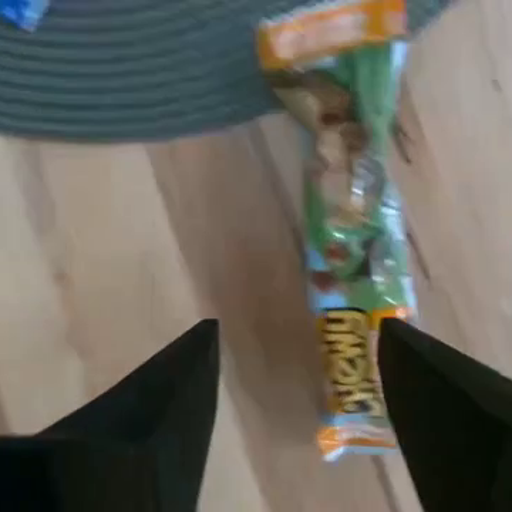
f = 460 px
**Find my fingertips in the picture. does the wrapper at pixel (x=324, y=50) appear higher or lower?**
The wrapper at pixel (x=324, y=50) is higher in the picture.

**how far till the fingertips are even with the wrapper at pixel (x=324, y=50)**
Looks like 4.4 centimeters.

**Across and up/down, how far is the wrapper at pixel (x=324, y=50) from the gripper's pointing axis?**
Move 0.9 centimeters to the right and 6.4 centimeters up.

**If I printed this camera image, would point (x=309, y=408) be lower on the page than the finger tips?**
Yes.

